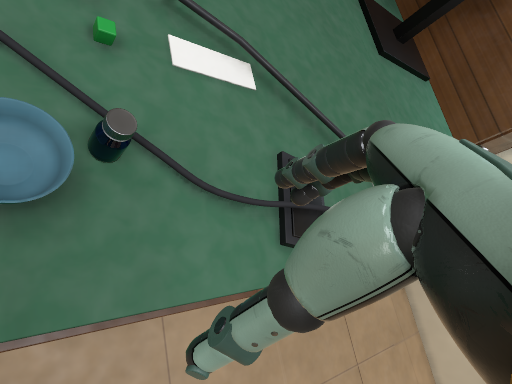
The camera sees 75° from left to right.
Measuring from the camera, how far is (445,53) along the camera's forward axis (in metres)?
1.684

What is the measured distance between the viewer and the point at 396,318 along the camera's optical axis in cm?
204.5

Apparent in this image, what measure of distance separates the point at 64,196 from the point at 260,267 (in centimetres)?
31.6

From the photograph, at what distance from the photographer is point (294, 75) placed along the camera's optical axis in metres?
0.866

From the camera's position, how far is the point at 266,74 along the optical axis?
788 mm

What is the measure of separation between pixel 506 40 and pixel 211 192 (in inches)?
65.84

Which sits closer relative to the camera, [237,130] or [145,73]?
[145,73]

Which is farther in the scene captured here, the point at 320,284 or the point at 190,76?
the point at 190,76

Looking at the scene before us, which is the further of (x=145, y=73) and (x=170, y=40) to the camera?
(x=170, y=40)

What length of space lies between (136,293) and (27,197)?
17.0 cm

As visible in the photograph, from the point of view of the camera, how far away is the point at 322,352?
157.3cm

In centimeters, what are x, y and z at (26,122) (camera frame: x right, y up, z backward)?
(-27.3, 8.3, -39.5)

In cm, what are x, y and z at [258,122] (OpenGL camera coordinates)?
(0.5, 14.8, -70.5)

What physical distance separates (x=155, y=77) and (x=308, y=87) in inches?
17.84

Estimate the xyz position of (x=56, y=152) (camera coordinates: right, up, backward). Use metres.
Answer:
(-0.244, 0.048, -0.406)

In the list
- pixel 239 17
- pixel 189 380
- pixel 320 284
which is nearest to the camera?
pixel 320 284

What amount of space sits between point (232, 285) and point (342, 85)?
2.479ft

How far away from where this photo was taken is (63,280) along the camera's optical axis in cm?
38.2

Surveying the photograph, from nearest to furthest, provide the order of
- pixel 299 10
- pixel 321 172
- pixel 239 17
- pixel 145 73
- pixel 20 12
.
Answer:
pixel 321 172 < pixel 20 12 < pixel 145 73 < pixel 239 17 < pixel 299 10

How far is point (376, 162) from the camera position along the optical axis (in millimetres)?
96

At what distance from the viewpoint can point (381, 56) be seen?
1.346 metres

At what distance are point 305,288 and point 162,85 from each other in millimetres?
563

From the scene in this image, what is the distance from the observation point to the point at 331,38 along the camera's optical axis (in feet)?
3.606
